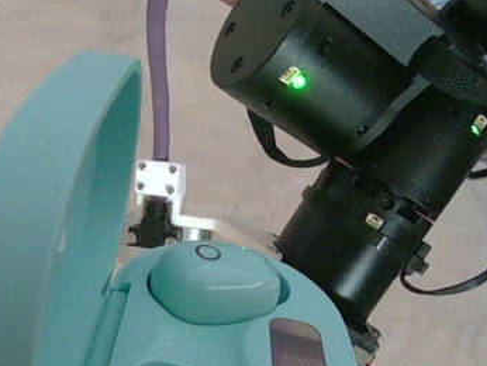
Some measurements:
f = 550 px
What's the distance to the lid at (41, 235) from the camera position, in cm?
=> Somewhere near 5.3 cm.
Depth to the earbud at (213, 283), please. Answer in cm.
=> Somewhere near 8.5 cm.
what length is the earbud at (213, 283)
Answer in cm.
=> Best guess, 2.1 cm.
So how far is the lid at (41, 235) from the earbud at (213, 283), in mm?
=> I'd say 36 mm.
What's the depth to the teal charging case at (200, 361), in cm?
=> Its depth is about 7.8 cm.
